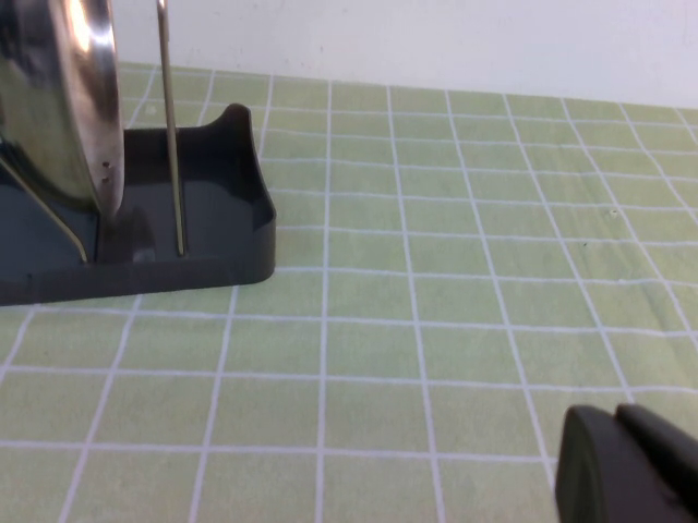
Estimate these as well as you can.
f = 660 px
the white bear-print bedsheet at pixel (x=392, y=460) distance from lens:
not in the image
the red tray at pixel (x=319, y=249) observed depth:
no red tray in this image
